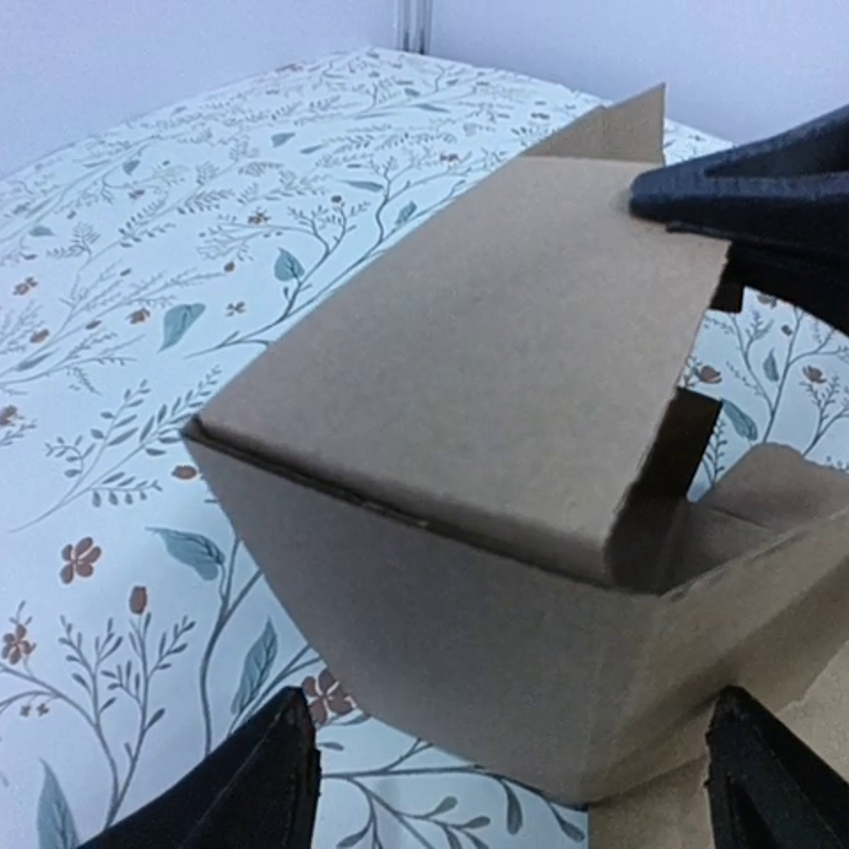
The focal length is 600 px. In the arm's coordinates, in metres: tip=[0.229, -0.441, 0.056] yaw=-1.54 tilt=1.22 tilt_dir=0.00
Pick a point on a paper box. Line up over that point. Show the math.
Paper box: pixel (451, 467)
Where the gripper would land: (513, 727)
Offset right in the picture: about -0.012 m
Offset up in the picture: about 0.012 m
Picture right, in the arm's axes = (cos(yaw), sin(yaw)) = (cos(-1.54), sin(-1.54)) = (0.031, -1.000)
Picture up, in the arm's axes = (-sin(yaw), cos(yaw)) = (1.000, 0.031)
Move = offset right * picture right + offset up * picture up = -0.012 * (0.031, -1.000) + 0.012 * (1.000, 0.031) = (0.012, 0.012) m
Target = tip + move = (0.229, -0.441) + (0.012, 0.012) = (0.241, -0.429) m
Length of the move = sqrt(0.012^2 + 0.012^2) = 0.017 m
Already lined up (within 0.02 m)? 0.017 < 0.02, so yes
